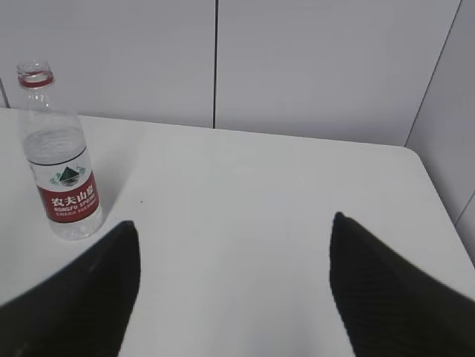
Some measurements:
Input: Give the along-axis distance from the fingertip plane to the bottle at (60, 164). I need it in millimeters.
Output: 273
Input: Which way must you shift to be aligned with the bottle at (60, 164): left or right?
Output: left
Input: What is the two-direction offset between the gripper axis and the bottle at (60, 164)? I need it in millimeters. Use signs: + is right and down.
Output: -188, 93
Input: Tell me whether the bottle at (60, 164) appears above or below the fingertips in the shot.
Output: above
